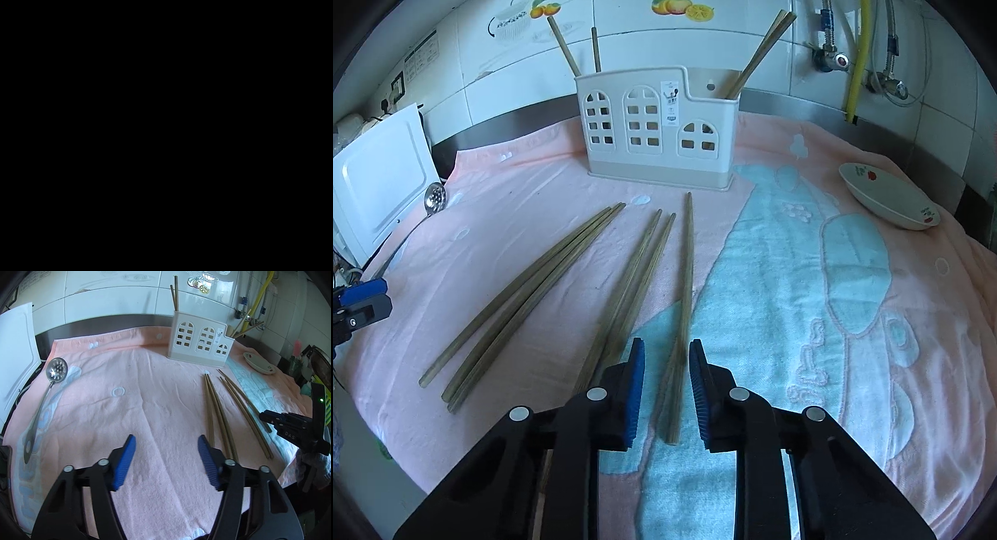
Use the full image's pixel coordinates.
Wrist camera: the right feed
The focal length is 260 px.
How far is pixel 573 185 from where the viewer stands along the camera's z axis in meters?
0.300

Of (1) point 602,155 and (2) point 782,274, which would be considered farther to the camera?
(1) point 602,155

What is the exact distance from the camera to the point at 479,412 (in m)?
0.110

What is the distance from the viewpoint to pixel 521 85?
326 mm

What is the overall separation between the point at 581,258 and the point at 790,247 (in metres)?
0.177

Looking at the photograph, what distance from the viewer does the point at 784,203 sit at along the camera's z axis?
25.7 centimetres

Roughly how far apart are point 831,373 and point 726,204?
0.191 meters

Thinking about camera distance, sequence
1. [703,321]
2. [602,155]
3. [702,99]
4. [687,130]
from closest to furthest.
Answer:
1. [703,321]
2. [702,99]
3. [687,130]
4. [602,155]

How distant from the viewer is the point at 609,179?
30.6 centimetres

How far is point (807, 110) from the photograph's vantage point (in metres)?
0.304

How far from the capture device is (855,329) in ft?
0.464

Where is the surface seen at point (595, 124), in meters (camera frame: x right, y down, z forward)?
(-0.085, -0.194, 0.262)

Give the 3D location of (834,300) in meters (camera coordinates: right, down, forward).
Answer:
(0.127, 0.013, 0.160)

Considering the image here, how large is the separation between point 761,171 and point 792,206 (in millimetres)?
101

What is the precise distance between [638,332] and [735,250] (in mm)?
105

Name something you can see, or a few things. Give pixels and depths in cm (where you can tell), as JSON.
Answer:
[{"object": "yellow hose", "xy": [861, 58]}, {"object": "white house-shaped utensil holder", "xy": [661, 132], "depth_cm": 24.3}, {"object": "small white dish", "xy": [888, 194]}]

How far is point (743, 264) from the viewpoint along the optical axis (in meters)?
0.190

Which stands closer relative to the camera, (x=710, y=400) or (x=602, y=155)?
(x=710, y=400)
